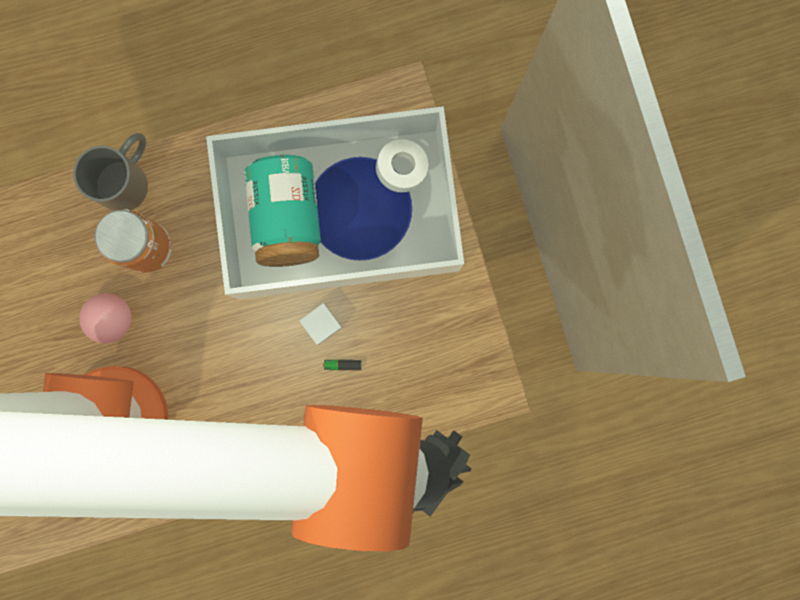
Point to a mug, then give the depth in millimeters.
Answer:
(110, 175), 1496 millimeters

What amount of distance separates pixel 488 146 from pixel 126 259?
43.16 inches

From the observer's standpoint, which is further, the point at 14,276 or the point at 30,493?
the point at 14,276

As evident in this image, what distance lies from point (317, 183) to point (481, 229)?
0.868 metres

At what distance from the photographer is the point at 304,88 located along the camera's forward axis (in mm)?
2287

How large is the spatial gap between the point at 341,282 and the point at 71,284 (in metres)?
0.376

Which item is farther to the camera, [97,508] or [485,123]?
[485,123]

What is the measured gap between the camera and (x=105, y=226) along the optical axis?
1355 mm

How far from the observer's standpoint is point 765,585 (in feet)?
7.332

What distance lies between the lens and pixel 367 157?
145.0 centimetres

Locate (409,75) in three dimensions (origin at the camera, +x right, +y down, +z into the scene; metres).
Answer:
(0.013, -0.307, 1.508)

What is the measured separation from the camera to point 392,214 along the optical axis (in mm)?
1486

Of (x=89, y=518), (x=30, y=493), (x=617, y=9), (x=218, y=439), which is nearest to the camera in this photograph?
(x=30, y=493)

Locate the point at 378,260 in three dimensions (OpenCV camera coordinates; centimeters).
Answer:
(-2.9, -5.3, 149.2)

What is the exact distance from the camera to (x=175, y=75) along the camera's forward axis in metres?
2.288

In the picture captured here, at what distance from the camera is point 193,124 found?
2282 millimetres

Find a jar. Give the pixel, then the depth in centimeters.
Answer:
(282, 210), 136.8 centimeters

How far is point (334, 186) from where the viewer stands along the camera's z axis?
4.858 feet

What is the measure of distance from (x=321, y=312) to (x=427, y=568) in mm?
959
